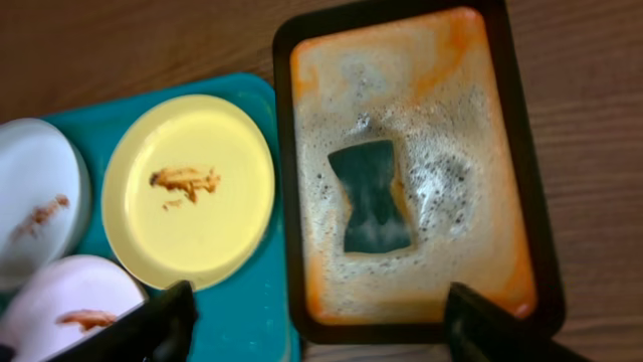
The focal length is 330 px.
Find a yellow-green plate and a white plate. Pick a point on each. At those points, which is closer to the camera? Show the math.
Yellow-green plate: pixel (184, 239), depth ≈ 32.1 cm
White plate: pixel (43, 171), depth ≈ 37.9 cm
Depths: 32.1 < 37.9
Answer: yellow-green plate
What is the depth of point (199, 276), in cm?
30.9
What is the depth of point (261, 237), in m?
0.295
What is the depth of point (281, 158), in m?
0.283
